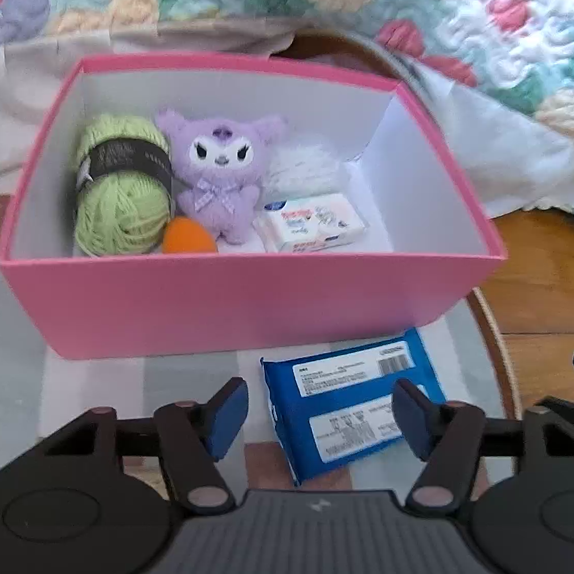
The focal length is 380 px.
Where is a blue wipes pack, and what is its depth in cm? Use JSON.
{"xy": [332, 416], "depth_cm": 22.7}
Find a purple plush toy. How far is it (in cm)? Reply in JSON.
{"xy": [221, 157], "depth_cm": 25.4}
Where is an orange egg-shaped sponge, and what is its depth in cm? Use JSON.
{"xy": [184, 235], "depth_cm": 24.1}
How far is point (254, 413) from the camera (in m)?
0.227
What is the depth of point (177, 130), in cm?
24.7
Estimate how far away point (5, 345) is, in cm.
18.7
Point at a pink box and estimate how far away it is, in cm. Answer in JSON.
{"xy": [238, 310], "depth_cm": 19.2}
